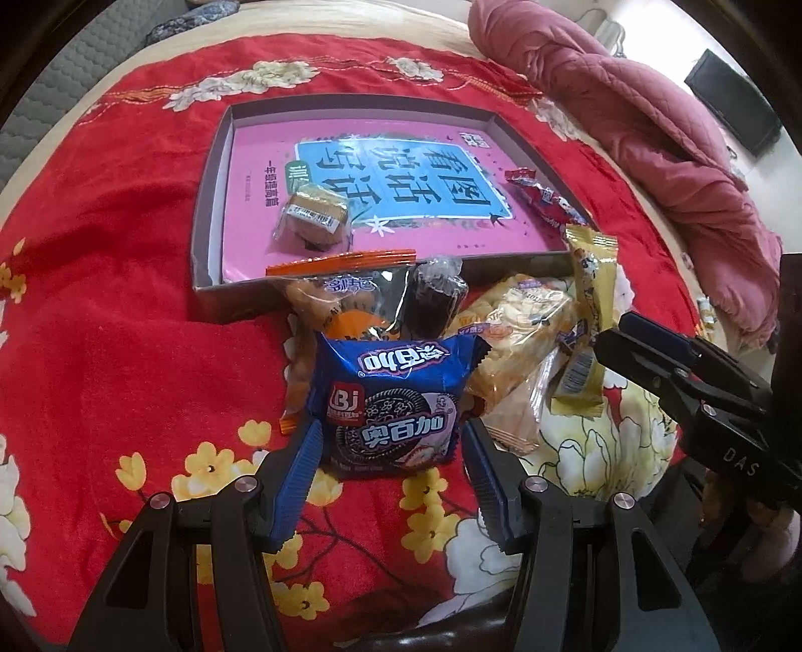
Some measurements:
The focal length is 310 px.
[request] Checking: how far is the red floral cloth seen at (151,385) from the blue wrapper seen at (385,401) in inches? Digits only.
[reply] 4.5
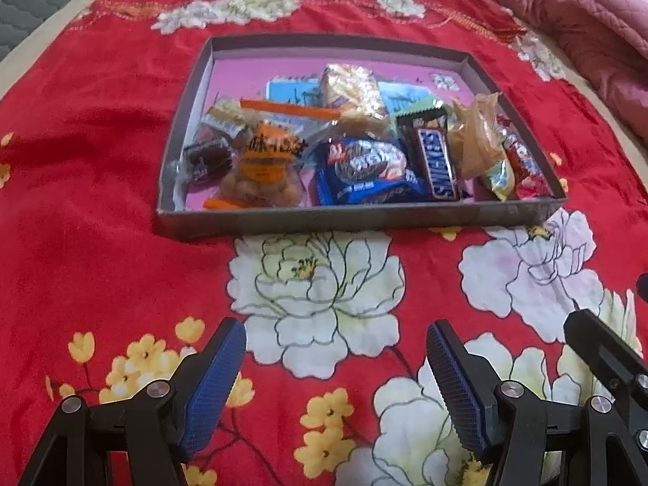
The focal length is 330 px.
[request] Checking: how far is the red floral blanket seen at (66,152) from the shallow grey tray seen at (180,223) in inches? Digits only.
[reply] 6.5
